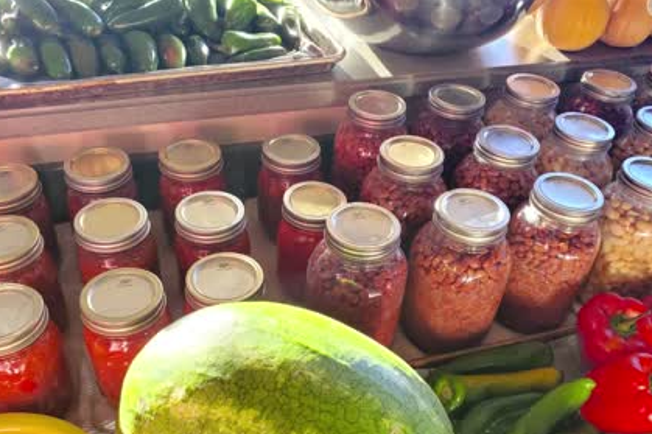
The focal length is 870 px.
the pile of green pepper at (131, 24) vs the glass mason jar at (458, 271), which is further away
the pile of green pepper
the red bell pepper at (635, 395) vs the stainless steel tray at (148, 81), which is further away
the stainless steel tray
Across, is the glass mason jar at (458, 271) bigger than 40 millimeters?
yes
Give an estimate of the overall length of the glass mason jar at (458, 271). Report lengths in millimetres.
approx. 162 millimeters
